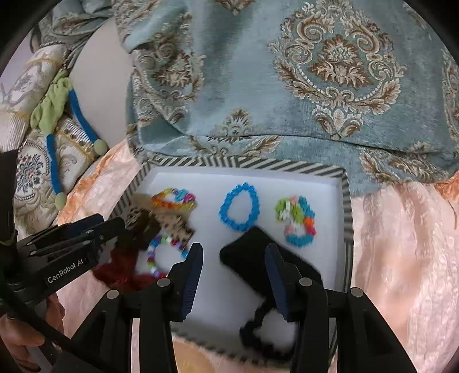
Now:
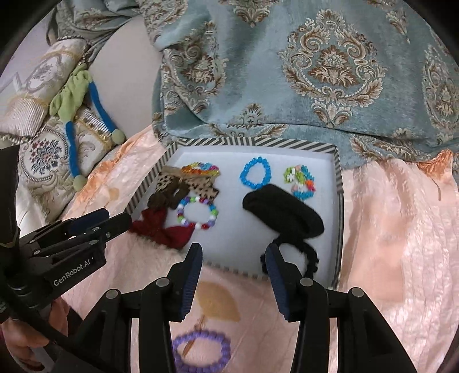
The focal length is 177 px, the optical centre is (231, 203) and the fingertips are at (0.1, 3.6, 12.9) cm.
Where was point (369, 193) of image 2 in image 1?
[384, 234]
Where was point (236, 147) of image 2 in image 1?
[217, 169]
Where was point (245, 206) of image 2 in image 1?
[222, 259]
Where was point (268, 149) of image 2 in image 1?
[256, 171]
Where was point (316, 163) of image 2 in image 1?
[318, 191]
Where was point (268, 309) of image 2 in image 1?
out of view
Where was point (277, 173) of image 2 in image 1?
[267, 207]
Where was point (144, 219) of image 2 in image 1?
[112, 262]
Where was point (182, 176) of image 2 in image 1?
[151, 210]
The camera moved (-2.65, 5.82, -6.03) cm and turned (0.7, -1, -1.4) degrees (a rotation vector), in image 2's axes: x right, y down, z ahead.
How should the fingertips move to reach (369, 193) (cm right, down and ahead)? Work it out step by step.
Same point in image 1: (384, 234)
Lens distortion: too large to triangulate
Depth by eye ≈ 20.3 cm
Right of the camera ≈ 20.6 cm
Down from the camera ≈ -1.6 cm
From the fingertips = (right, down, depth) - fingertips = (20.6, -1.6, 20.3) - (0.1, 3.6, 12.9) = (20.5, -5.2, 7.4) cm
Between the fingers? no
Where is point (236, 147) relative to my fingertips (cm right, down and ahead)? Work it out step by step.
Same point in image 1: (217, 169)
Lens distortion: too large to triangulate
Depth by eye ≈ 33.2 cm
Right of the camera ≈ 1.1 cm
Down from the camera ≈ -11.0 cm
From the fingertips = (right, down, depth) - fingertips = (1.1, -11.0, 33.2) - (0.1, 3.6, 12.9) = (1.0, -14.6, 20.3) cm
Between the fingers? no
